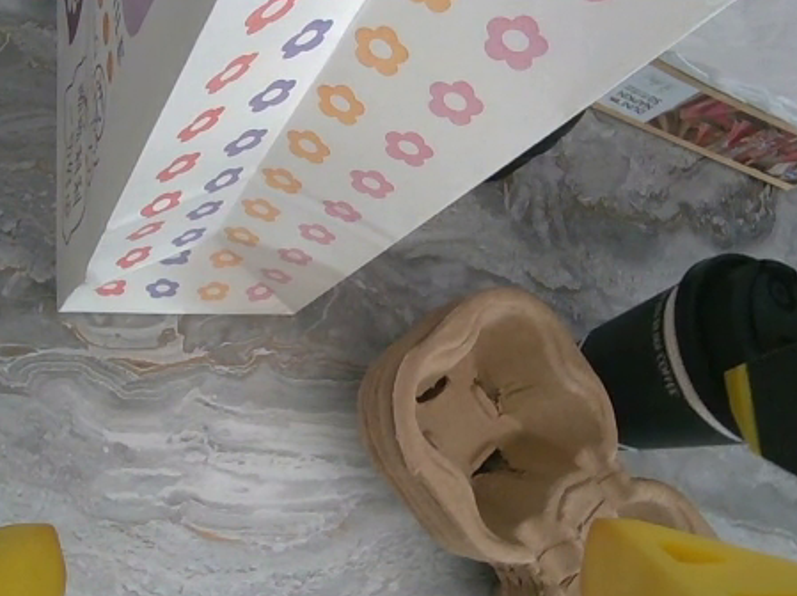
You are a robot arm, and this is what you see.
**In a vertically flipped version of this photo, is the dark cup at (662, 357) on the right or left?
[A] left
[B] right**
[B]

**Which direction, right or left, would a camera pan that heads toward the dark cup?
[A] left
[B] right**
[B]

